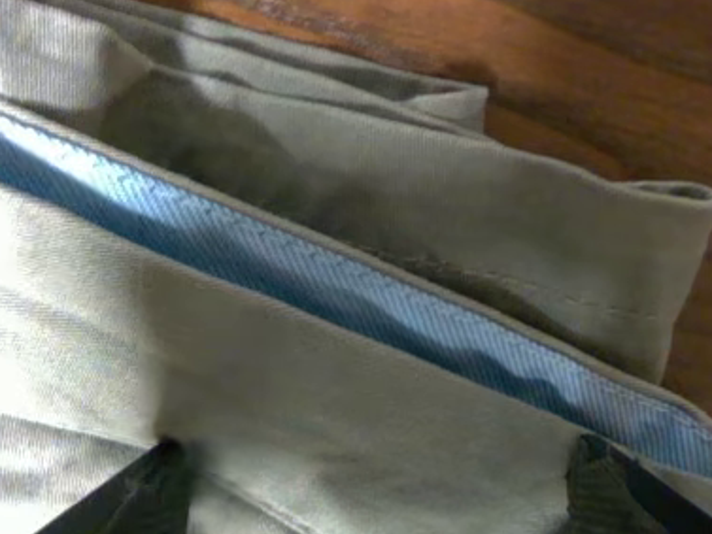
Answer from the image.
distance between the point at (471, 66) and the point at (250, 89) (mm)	36
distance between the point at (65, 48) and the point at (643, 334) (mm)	103
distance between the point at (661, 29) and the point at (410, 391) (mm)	71
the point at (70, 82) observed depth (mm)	95
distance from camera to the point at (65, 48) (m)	0.09
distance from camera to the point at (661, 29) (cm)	10
